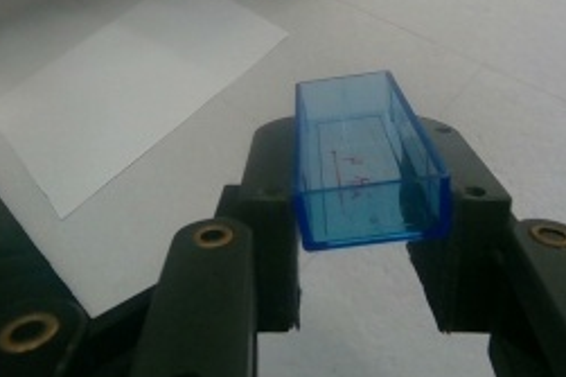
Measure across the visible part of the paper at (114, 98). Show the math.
Physical size ≈ 14.7 cm
Edge pixels: (22, 164), (243, 7)
Size in the image = √((243 - 22)² + (164 - 7)²) = 271 px
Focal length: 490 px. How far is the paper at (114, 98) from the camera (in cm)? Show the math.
Depth = focal length · physical size / size in the image = 490 · 14.7 / 271 = 26.6 cm
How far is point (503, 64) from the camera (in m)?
0.236
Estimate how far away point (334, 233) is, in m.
0.078
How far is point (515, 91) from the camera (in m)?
0.225
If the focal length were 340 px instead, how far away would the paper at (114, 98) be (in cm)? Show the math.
Depth = focal length · physical size / size in the image = 340 · 14.7 / 271 = 18.4 cm
